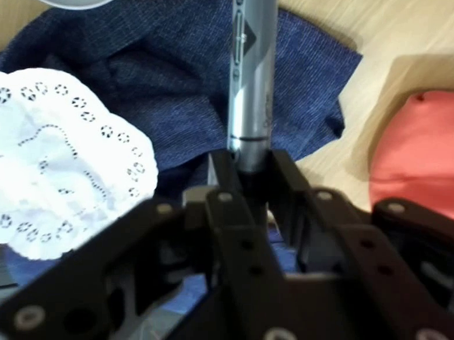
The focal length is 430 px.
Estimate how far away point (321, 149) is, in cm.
46.8
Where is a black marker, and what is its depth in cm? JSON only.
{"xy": [251, 55], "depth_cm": 15.2}
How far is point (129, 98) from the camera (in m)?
0.39
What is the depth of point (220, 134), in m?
0.42
